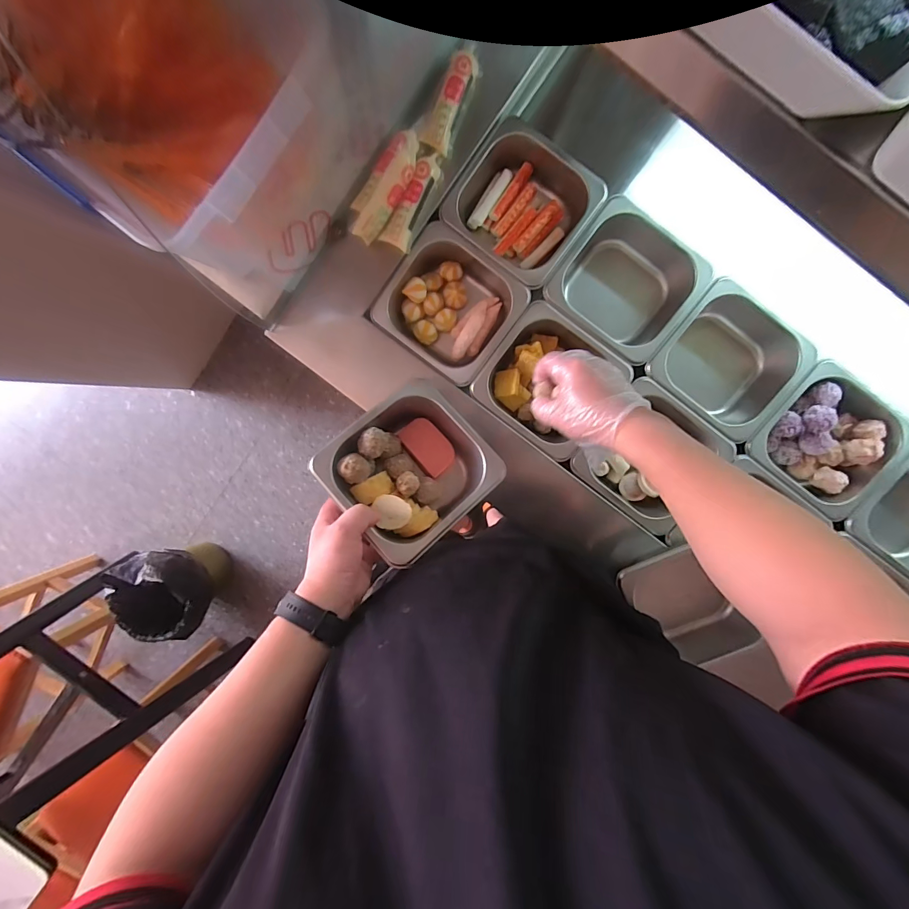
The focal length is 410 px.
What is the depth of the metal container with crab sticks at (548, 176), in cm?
57.0
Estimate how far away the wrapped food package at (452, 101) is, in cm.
51.1
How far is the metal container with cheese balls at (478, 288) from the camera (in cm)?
58.9
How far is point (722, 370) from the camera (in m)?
0.53
